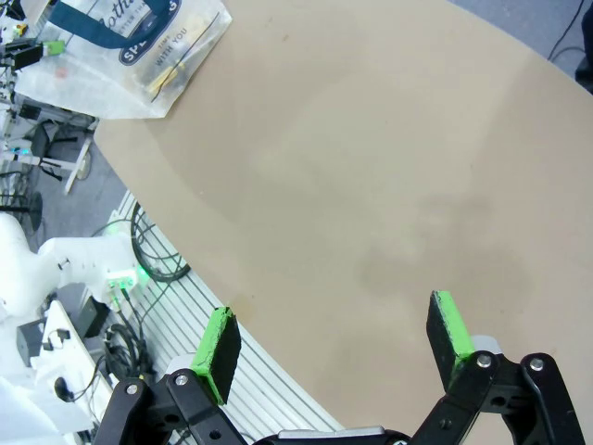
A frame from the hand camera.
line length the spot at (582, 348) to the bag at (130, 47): 830 millimetres
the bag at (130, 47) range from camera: 464 millimetres
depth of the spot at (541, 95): 368 millimetres
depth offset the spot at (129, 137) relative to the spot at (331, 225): 180 millimetres
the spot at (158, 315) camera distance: 712 millimetres
